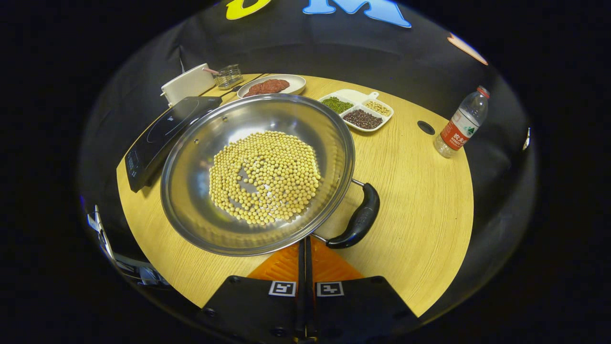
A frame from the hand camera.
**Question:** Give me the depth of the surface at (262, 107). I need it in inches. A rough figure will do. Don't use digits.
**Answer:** nine inches

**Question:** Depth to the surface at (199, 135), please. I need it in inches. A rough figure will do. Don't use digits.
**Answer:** eight inches

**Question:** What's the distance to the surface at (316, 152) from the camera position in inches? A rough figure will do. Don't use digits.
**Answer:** nine inches

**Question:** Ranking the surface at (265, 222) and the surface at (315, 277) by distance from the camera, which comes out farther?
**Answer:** the surface at (265, 222)

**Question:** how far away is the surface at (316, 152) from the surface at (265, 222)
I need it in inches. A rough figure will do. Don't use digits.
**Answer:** five inches

